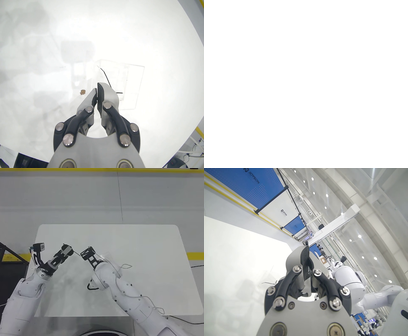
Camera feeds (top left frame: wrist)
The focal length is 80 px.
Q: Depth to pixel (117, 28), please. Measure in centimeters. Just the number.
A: 17.2
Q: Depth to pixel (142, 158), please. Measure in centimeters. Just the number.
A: 28.5
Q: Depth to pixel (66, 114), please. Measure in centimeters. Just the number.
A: 19.2
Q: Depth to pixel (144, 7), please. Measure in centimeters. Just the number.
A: 17.1
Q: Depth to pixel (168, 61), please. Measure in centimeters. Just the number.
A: 21.9
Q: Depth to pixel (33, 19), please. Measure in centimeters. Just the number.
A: 13.7
